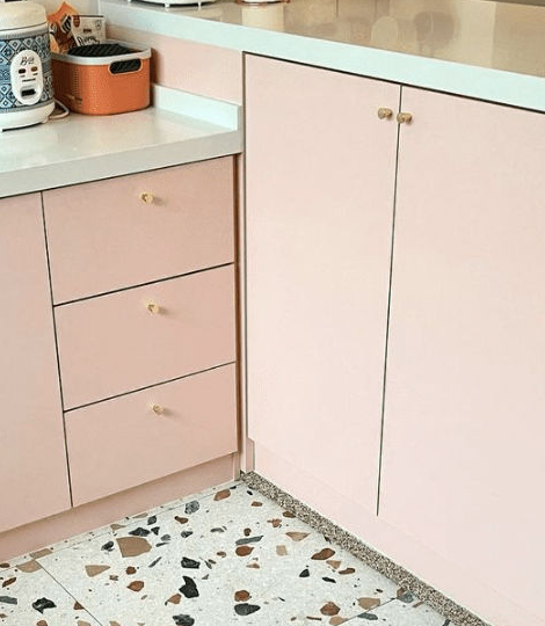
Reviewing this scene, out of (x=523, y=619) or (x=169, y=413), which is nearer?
(x=523, y=619)

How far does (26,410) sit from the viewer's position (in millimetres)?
1985

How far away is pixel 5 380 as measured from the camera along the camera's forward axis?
6.36 feet

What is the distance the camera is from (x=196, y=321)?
7.13 feet

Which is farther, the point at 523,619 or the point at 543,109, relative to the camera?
the point at 523,619

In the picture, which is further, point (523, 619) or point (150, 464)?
point (150, 464)

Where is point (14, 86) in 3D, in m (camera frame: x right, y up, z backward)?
(-0.50, 0.44, -2.02)

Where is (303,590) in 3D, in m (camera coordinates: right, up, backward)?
(0.06, -0.53, -2.02)

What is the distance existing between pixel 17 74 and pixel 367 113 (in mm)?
695

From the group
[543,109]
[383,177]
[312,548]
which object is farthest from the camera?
[312,548]

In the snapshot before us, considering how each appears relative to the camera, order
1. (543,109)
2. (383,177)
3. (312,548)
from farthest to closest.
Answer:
(312,548) → (383,177) → (543,109)

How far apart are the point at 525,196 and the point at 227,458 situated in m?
1.05

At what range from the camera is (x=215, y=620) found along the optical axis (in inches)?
76.1

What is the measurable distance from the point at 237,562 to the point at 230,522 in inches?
5.8

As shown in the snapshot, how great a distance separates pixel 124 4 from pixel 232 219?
1.96 ft

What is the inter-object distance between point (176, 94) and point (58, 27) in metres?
0.32

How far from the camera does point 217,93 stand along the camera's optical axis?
2134 mm

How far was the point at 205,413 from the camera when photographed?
2.26 meters

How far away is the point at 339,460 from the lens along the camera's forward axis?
2087 millimetres

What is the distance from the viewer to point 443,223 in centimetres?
172

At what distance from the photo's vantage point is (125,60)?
219 centimetres

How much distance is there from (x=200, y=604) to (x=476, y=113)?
3.36ft

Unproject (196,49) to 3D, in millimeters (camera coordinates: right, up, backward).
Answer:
(-156, 539, -2156)
